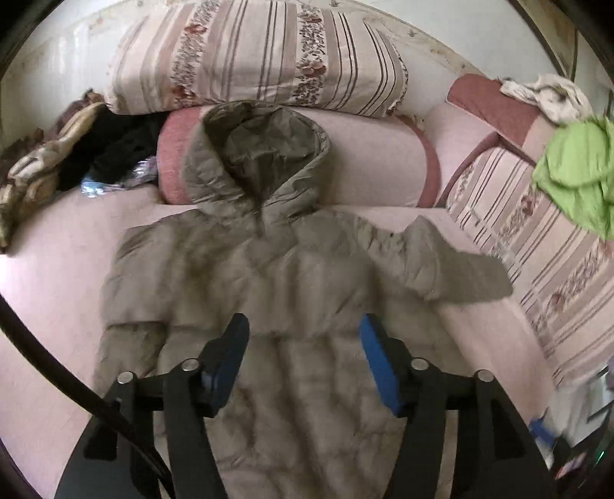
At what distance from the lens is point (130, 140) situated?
430mm

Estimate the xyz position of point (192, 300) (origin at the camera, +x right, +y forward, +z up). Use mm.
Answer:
(-131, 248, -49)

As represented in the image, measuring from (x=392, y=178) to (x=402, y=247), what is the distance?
0.287 metres

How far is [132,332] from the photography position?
21.6cm

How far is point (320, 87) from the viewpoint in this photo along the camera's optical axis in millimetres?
452

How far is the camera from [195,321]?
24.3cm

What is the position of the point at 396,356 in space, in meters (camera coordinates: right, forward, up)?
(0.034, 0.080, -0.037)

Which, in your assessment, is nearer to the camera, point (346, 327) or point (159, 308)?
point (159, 308)

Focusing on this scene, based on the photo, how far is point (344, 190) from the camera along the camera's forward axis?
22.31 inches

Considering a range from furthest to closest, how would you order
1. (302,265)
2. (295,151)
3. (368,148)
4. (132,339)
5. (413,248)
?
1. (368,148)
2. (295,151)
3. (413,248)
4. (302,265)
5. (132,339)

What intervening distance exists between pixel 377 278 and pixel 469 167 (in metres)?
0.591

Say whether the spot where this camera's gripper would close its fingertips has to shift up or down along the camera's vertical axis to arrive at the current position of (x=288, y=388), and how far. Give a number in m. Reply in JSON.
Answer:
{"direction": "down", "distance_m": 0.107}

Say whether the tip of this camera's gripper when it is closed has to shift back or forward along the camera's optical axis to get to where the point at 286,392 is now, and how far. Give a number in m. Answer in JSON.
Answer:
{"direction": "forward", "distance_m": 0.094}

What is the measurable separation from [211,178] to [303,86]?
1.007ft

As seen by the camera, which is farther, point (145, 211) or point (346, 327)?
point (145, 211)

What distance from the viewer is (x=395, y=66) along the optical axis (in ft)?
1.380

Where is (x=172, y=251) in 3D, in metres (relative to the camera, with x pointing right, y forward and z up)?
(-0.179, 0.282, 0.009)

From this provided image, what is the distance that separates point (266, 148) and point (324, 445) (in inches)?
18.44

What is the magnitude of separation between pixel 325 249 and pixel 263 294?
141mm

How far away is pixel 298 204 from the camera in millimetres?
442

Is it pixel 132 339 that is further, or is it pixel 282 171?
pixel 282 171

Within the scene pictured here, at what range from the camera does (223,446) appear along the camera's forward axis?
0.525ft

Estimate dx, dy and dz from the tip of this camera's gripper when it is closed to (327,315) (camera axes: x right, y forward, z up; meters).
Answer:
(0.028, 0.167, -0.040)

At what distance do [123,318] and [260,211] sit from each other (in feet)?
0.975

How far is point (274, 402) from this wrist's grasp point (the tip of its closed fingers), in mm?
144

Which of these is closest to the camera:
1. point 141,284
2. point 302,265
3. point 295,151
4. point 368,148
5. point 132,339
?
point 132,339

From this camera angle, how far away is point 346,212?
18.27 inches
